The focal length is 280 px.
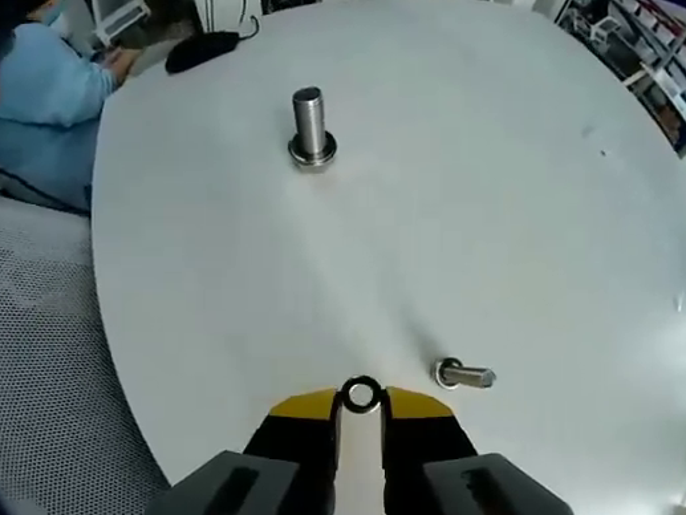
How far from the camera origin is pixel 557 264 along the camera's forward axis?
193mm

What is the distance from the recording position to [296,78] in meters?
0.259

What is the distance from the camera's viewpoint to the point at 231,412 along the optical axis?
0.523 feet

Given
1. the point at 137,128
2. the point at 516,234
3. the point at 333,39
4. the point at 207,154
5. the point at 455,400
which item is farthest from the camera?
the point at 333,39

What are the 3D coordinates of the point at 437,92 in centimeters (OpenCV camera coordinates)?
(10.1, -18.2, 25.5)

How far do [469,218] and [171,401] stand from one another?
0.270 m

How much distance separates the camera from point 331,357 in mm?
173

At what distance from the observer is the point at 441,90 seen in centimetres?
25.7

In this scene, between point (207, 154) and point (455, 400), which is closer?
point (455, 400)

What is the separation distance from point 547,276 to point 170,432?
1.072ft

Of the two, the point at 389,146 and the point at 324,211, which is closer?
the point at 324,211

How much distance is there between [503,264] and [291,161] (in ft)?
0.625

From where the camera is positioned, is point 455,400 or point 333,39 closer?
point 455,400

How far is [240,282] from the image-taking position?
18.9 centimetres

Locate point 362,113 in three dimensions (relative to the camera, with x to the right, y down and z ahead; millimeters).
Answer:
(18, -137, 240)

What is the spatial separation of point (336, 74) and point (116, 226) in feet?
0.909

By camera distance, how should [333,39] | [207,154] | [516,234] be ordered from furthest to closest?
[333,39] → [207,154] → [516,234]

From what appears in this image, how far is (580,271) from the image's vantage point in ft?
0.625

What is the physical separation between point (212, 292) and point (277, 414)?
12.8cm

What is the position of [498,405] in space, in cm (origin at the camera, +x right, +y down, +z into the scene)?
(11.2, 10.7, 15.9)

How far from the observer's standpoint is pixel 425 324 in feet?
0.588

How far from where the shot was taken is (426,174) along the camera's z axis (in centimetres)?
21.7
